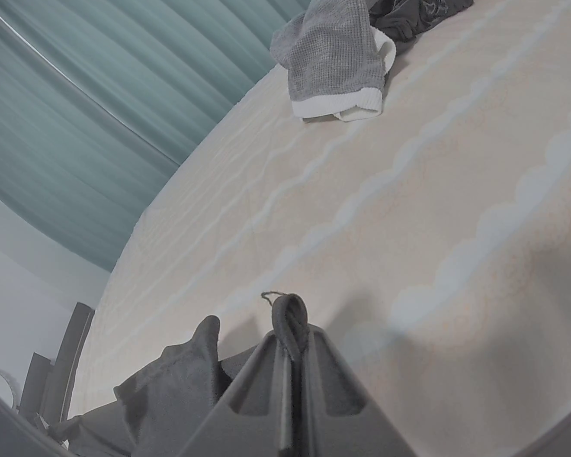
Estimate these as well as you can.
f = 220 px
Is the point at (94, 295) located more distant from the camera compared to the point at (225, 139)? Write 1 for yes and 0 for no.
1

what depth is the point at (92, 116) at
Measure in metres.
Around 1.146 m.

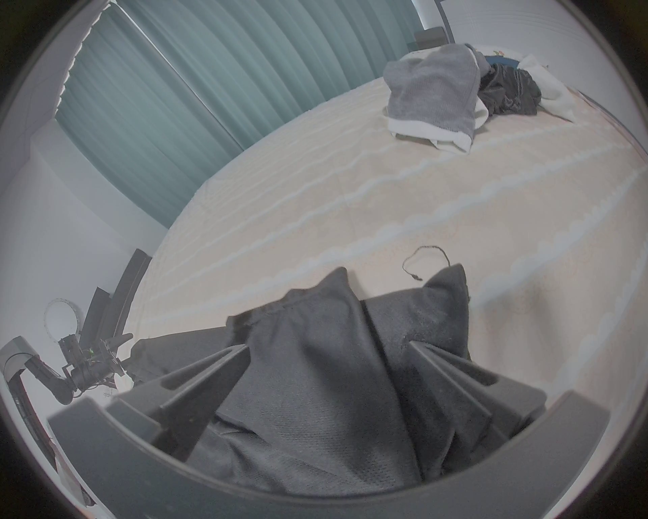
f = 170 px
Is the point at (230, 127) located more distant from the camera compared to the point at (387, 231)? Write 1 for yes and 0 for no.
1

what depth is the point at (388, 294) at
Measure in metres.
Around 0.120 m.

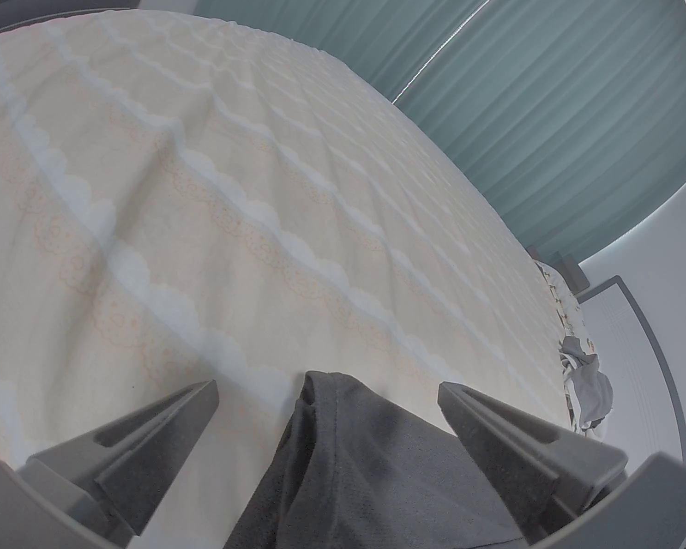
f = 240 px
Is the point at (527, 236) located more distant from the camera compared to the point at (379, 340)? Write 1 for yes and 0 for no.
1

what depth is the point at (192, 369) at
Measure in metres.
Around 0.081 m.

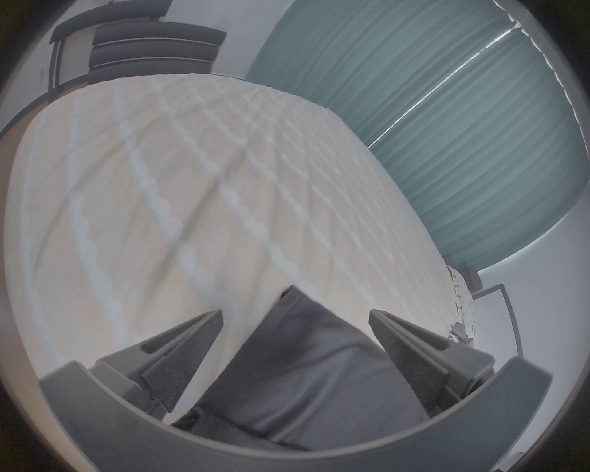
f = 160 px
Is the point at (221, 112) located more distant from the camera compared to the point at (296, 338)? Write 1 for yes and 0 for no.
1

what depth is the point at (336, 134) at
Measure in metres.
Around 0.627 m.

